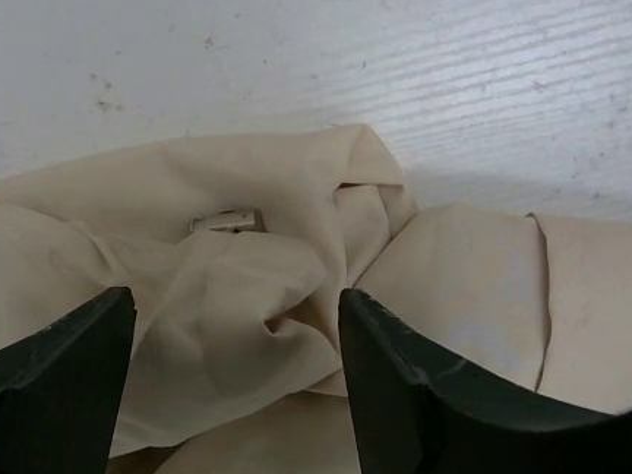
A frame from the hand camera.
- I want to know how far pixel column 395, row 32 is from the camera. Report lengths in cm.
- 19.3 cm
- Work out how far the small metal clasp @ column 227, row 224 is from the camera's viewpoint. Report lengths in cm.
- 17.6 cm
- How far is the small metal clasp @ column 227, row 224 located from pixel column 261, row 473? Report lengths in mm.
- 74 mm
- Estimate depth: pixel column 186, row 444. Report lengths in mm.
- 172 mm
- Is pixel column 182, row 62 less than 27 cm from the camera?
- yep
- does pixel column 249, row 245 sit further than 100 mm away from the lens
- yep
